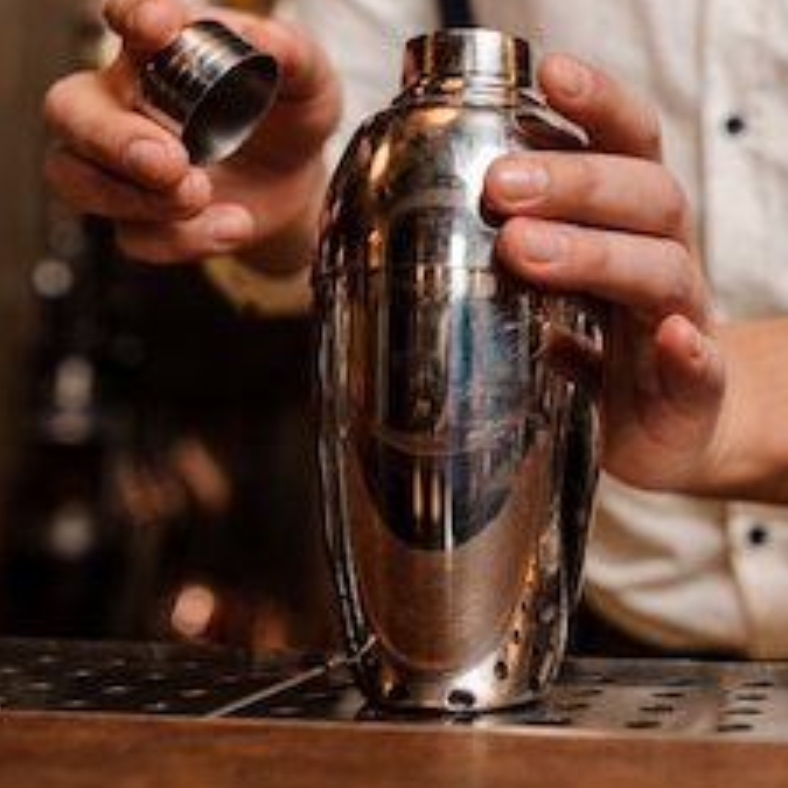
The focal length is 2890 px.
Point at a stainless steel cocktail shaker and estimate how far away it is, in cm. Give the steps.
Pixel: (446, 397)
Edges: (439, 33), (460, 705)
Apparent span = √((460 - 439)² + (705 - 33)²) = 672 px
Real span ≈ 20.1 cm
Distance = focal length × real span / apparent span = 2890 × 20.1 / 672 = 86.4 cm
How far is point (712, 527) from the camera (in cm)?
125.2
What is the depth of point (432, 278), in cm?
85.4
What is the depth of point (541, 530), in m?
0.870
